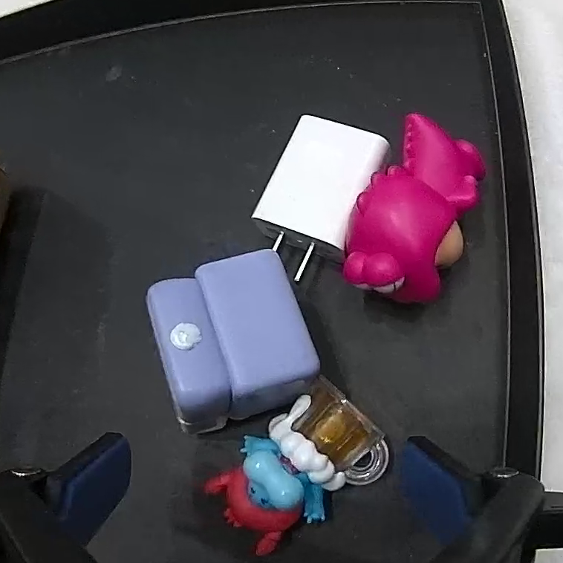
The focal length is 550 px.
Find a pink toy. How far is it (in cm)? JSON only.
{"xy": [413, 214], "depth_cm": 17.2}
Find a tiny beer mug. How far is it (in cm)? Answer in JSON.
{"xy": [342, 429], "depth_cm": 17.3}
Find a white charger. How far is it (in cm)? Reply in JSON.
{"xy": [327, 188], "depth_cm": 19.9}
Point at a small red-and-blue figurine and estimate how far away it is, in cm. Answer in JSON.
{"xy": [272, 489], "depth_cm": 17.3}
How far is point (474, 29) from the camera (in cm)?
22.2
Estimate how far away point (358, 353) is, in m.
0.200
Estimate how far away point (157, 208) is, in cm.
23.6
